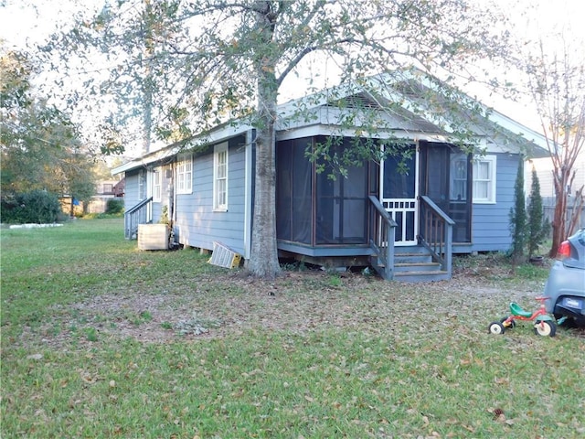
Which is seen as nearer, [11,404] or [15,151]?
[11,404]

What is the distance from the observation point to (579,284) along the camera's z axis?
5.21m

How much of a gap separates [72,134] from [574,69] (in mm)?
10808

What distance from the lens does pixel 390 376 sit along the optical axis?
14.8 ft

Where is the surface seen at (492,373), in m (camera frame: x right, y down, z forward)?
(1.70, 1.31, 4.55)

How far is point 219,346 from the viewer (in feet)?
17.5

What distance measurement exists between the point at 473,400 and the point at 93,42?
689 centimetres

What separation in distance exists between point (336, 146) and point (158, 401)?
6.50m

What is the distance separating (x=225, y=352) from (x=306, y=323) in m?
1.49

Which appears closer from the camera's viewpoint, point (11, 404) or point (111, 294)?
point (11, 404)

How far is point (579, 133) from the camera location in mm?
12453

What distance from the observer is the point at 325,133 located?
29.8 ft

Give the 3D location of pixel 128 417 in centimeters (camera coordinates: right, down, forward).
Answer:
(-113, 136, 369)

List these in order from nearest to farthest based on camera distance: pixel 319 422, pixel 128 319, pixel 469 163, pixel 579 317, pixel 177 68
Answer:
1. pixel 319 422
2. pixel 579 317
3. pixel 128 319
4. pixel 177 68
5. pixel 469 163

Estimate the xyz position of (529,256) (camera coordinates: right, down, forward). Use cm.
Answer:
(523, 82, 1180)

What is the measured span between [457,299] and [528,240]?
4612 mm

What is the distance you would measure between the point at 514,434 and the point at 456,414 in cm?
41

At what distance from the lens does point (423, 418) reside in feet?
12.2

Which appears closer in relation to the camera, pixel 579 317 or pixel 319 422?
pixel 319 422

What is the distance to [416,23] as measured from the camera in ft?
25.3

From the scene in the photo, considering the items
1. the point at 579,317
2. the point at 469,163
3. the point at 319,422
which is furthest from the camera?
the point at 469,163

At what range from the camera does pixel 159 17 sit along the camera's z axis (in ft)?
24.8

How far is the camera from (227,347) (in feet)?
17.4
